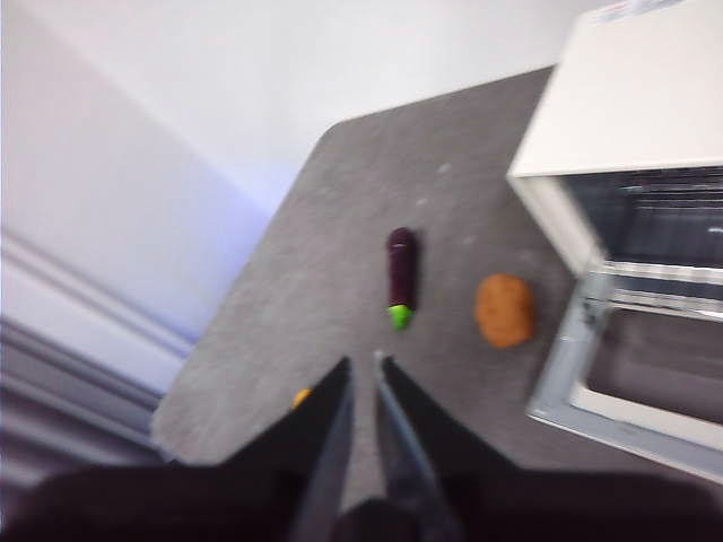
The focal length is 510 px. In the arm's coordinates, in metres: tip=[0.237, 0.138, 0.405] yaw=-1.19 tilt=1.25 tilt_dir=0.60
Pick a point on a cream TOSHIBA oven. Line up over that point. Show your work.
Cream TOSHIBA oven: pixel (608, 386)
Spot straight below the gripper: below the image
Error right in the image: about 0.029 m
Error up in the image: about 0.198 m
Image right, in the arm's axes = (cos(yaw), sin(yaw)) = (cos(-1.19), sin(-1.19)) = (0.372, -0.928)
Image up, in the arm's axes = (-sin(yaw), cos(yaw)) = (0.928, 0.372)
Move = error right * image right + error up * image up = 0.029 * (0.372, -0.928) + 0.198 * (0.928, 0.372) = (0.195, 0.047) m
New position = tip + move = (0.237, 0.138) + (0.195, 0.047) = (0.432, 0.185) m
Length of the move = sqrt(0.195^2 + 0.047^2) = 0.201 m
Already lined up (within 0.02 m)? 0.201 >= 0.02, so no
